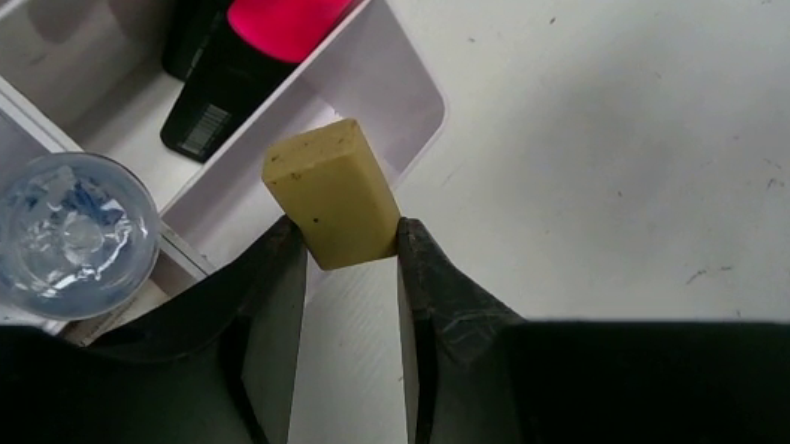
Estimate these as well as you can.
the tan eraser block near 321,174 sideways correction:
Left 0.5 centimeters.
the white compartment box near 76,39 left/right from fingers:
Left 7.5 centimeters.
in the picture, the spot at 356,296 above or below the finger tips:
Below.
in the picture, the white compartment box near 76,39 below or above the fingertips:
Above.
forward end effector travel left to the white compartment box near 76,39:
4.3 centimeters.
